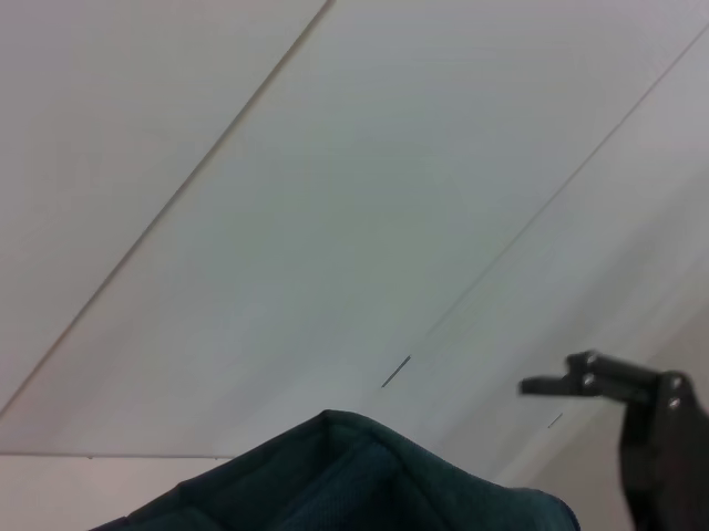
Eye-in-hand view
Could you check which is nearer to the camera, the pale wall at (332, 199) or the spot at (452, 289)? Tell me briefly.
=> It's the pale wall at (332, 199).
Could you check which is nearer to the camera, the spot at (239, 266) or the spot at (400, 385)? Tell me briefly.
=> It's the spot at (239, 266).
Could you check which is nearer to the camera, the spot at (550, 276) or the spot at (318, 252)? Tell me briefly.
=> It's the spot at (318, 252).
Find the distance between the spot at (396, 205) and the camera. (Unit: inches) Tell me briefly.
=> Close to 19.1 inches.
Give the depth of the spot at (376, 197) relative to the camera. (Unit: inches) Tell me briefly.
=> It's 18.2 inches away.
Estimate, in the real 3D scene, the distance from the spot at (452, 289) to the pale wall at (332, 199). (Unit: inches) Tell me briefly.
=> Around 9.5 inches, point to point.
